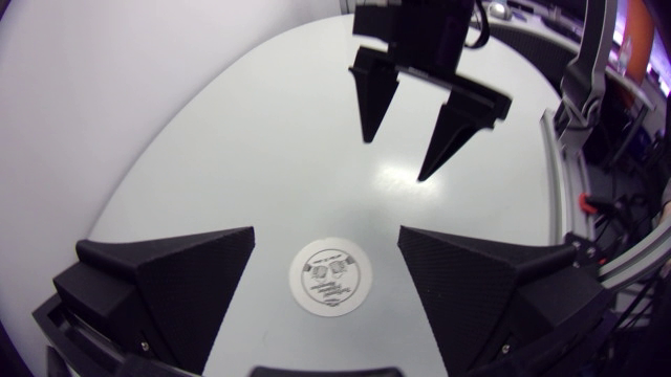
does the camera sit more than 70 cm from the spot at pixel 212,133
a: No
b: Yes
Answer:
a
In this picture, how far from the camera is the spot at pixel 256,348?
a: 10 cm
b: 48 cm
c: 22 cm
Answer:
c
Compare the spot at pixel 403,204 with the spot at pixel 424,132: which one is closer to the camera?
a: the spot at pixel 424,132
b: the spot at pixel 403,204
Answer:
b
